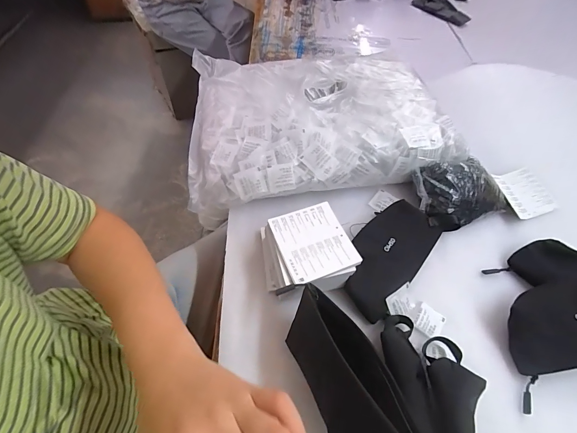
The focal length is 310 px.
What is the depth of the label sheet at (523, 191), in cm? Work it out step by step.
Opposite edges: (491, 175), (556, 207)
Real size ≈ 12.6 cm
Apparent size = √((556 − 491)² + (207 − 175)²) = 72 px
Depth = focal length × real size ÷ apparent size = 310 × 12.6 ÷ 72 = 54.2 cm
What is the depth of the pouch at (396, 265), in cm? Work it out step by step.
Opposite edges: (420, 210), (352, 301)
Real size ≈ 16.3 cm
Apparent size = √((420 − 352)² + (301 − 210)²) = 114 px
Depth = focal length × real size ÷ apparent size = 310 × 16.3 ÷ 114 = 44.3 cm
